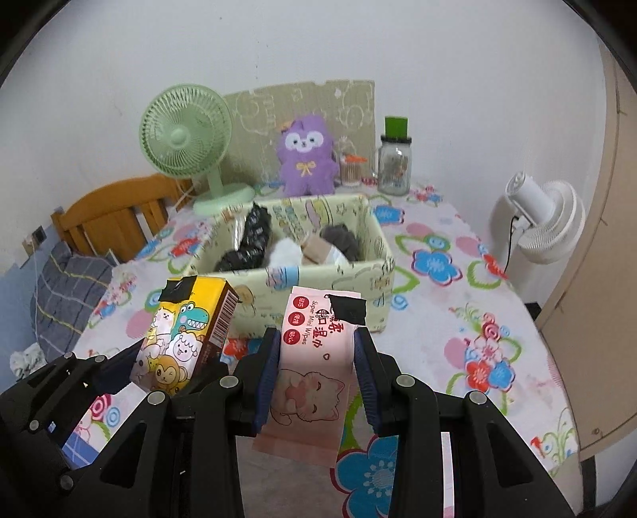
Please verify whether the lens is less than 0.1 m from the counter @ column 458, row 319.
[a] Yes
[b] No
[b] No
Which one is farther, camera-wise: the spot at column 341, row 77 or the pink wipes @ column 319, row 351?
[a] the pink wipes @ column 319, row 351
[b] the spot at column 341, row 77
[b] the spot at column 341, row 77
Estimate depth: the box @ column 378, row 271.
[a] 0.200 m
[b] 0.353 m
[a] 0.200 m
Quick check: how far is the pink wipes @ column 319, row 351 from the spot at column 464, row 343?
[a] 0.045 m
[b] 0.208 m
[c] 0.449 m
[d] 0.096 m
[b] 0.208 m
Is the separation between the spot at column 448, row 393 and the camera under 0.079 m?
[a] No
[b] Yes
[a] No
